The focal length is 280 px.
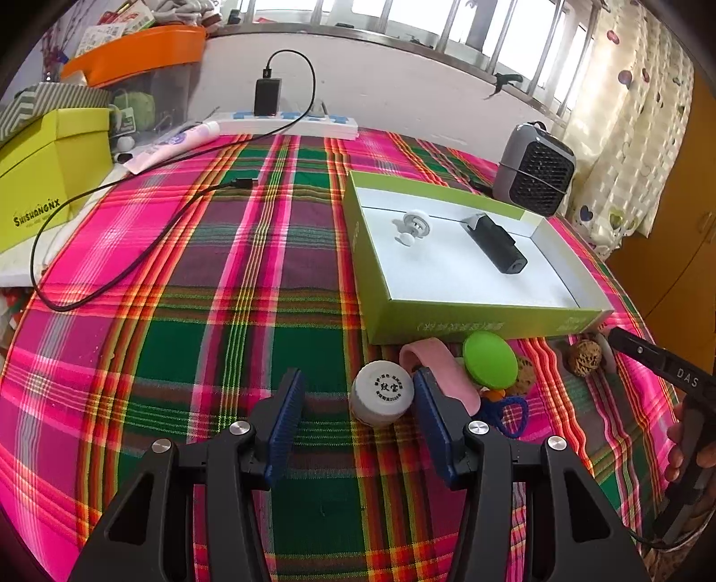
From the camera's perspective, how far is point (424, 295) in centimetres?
17.9

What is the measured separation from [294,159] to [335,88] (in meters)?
0.318

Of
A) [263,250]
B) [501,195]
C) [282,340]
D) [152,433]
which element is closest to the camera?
[152,433]

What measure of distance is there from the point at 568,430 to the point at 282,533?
17.8 cm

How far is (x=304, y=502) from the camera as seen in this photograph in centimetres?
9.0

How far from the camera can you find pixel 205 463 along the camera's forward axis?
0.206 ft

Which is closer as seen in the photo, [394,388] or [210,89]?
[394,388]

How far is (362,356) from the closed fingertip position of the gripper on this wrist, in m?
0.014

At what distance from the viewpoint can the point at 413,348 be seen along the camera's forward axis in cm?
12.8

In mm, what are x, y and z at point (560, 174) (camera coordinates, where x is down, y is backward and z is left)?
(-179, -272, -280)

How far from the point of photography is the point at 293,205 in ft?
0.718

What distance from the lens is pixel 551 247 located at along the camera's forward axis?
25.6 cm

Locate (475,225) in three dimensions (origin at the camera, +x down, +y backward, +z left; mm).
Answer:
(-76, -243, -114)

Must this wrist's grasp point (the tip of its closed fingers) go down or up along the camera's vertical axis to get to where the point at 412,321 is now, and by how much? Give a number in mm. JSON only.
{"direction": "up", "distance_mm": 26}

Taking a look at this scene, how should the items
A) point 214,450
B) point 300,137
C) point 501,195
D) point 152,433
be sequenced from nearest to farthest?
point 214,450 < point 152,433 < point 501,195 < point 300,137

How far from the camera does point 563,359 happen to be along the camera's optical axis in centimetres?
16.9

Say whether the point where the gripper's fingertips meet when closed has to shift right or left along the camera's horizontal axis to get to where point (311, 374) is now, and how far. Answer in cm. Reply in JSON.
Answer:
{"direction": "left", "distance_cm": 2.2}

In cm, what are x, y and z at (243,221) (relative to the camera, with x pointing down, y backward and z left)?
(-6.5, -19.6, 9.0)

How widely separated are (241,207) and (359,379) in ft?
0.582

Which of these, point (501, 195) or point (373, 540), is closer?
point (373, 540)

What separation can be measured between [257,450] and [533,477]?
86 millimetres

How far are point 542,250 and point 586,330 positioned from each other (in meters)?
0.121

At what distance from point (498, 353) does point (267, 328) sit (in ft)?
0.394

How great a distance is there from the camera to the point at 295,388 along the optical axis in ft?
0.338

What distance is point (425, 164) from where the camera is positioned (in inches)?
14.89

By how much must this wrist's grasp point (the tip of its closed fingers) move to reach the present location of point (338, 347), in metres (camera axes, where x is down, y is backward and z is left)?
(-0.013, -0.012, 0.010)

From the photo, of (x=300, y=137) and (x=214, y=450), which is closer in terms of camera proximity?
(x=214, y=450)
